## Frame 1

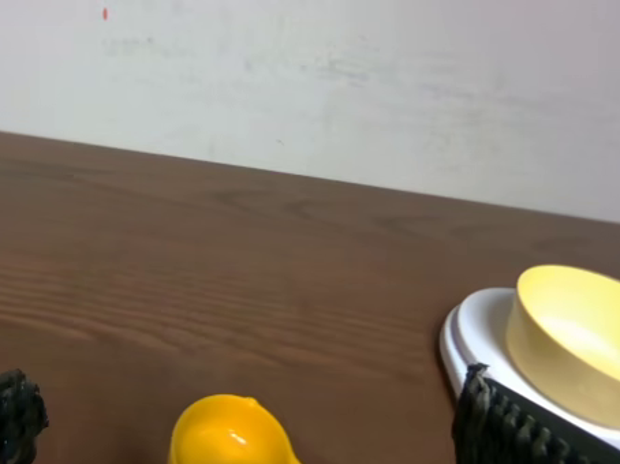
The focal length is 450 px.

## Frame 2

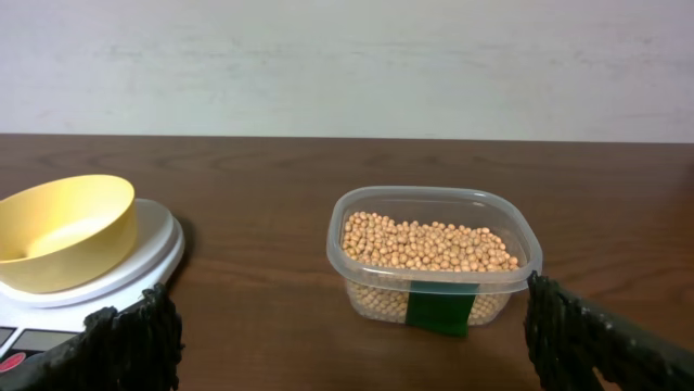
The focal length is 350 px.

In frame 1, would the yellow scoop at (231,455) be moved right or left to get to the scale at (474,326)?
Right.
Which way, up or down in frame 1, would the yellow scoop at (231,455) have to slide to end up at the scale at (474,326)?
Up.
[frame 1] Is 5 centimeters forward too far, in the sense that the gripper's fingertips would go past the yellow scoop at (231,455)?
No.
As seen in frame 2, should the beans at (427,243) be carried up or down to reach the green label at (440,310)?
Down.
